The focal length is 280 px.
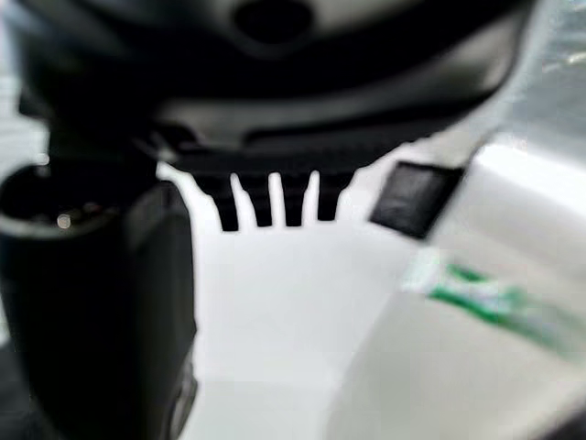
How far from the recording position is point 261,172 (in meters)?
0.077

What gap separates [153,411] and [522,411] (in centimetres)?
27.6

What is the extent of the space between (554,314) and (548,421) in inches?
3.33

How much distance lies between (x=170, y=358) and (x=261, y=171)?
5.6cm

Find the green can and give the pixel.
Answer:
(485, 298)

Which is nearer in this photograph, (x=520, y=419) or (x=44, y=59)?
(x=44, y=59)

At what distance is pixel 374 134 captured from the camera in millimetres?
62

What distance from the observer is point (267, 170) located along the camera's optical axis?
0.075 metres

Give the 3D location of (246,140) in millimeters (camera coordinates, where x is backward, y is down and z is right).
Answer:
(-60, -19, -10)

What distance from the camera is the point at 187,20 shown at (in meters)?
0.041

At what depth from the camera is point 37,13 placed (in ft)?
0.131

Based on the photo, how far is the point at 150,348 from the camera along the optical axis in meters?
0.066

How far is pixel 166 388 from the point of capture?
2.93 inches

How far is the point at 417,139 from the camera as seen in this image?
0.211ft

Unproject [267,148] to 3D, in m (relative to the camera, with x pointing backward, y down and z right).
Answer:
(-0.062, -0.018, -0.005)

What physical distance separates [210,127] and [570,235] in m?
0.335

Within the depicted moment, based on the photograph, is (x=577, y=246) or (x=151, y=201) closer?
(x=151, y=201)

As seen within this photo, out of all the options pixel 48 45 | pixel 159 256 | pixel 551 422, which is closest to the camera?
pixel 48 45
